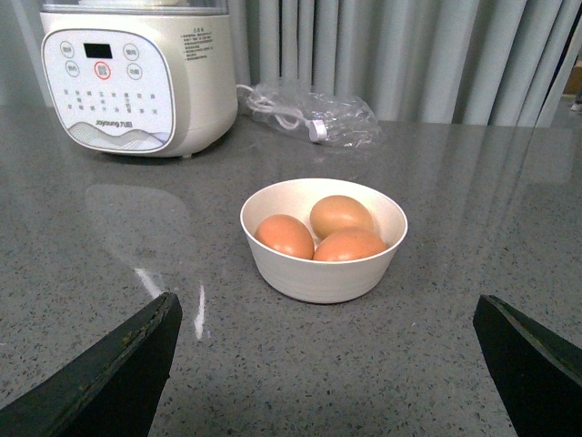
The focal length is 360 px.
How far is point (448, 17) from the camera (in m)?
0.57
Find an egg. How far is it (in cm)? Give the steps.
Pixel: (282, 232)
Endpoints: (261, 222), (314, 248)
Size in pixels = √((314 − 261)² + (248 − 222)²) = 59 px
Physical size ≈ 4.4 cm
Distance = focal length × physical size / size in pixels = 360 × 4.4 / 59 = 26.8 cm
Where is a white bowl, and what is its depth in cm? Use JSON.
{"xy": [306, 279], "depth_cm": 22.7}
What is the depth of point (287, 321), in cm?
23.5
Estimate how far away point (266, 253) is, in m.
0.23
